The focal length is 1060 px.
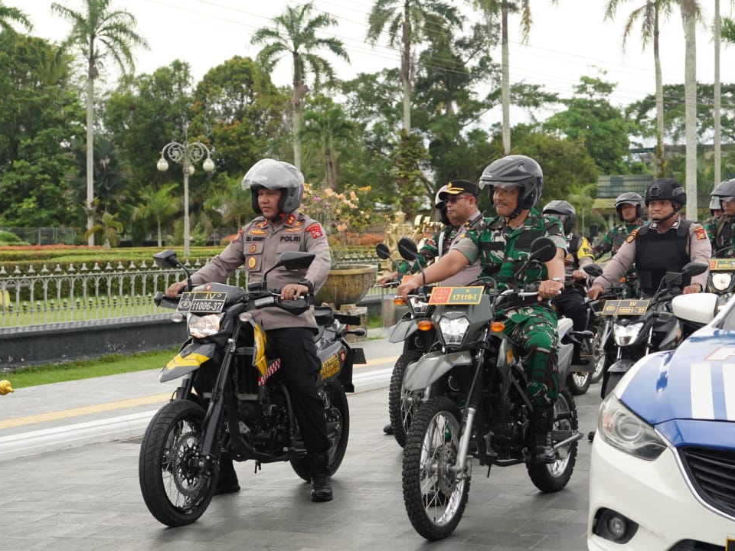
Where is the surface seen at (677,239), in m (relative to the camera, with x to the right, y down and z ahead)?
(2.51, -0.29, 8.47)

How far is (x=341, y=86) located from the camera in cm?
6079

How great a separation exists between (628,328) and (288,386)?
3110 mm

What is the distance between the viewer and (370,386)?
12.1 metres

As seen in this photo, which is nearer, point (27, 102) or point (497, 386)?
point (497, 386)

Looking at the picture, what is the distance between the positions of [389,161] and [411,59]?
36.0 ft

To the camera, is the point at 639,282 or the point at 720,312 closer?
the point at 720,312

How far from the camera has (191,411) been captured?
554 centimetres

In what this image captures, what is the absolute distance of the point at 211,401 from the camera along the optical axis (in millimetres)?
5622

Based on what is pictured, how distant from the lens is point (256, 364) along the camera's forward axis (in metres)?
5.73

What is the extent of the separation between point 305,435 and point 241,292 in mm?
939

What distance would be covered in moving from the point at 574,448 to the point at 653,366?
2.26 meters

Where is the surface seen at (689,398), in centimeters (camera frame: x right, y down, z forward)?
(116, 44, 378)

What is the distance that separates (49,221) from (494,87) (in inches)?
1085

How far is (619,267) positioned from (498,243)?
8.35 feet

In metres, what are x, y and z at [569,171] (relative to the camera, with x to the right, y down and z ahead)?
(11.42, -5.92, 59.61)

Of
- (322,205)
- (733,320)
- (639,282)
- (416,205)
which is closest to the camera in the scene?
(733,320)

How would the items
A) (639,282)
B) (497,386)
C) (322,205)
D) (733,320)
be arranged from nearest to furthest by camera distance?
(733,320)
(497,386)
(639,282)
(322,205)

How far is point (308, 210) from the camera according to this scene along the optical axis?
20.1 meters

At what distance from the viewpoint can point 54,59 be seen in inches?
1835

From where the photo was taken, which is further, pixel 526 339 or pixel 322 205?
pixel 322 205

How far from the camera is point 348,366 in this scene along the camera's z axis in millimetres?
6994

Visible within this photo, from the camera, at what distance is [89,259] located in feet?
90.0
